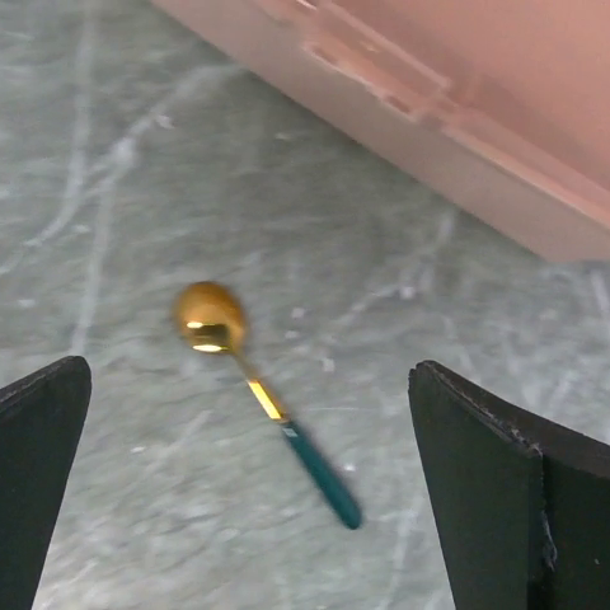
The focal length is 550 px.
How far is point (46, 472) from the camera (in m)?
0.12
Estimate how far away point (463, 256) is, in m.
0.39
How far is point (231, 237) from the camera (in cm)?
35.2
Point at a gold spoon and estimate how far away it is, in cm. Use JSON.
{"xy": [210, 317], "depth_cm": 33.7}
